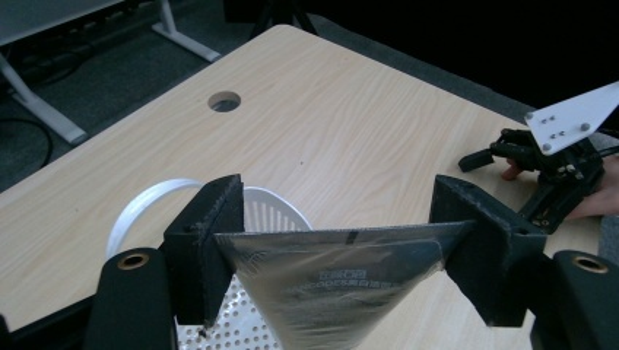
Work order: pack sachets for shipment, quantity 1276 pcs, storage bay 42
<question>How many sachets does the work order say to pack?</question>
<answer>The work order says to pack 1276 pcs.</answer>
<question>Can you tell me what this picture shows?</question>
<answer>A dark gripper is at a packet above a white perforated basket on a light wooden table, with another gripper-like device and part of a hand at the right.</answer>
<question>Say the depth of the basket @ column 251, row 321.</question>
<answer>Roughly 11.6 inches.</answer>
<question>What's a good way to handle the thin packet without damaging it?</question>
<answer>Hold it gently by its edges and avoid pulling hard enough to tear it.</answer>
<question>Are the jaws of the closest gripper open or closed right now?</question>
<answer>Open, jaws spread apart</answer>
<question>Let me know the depth of the spot at column 393, row 108.</question>
<answer>Roughly 19.7 inches.</answer>
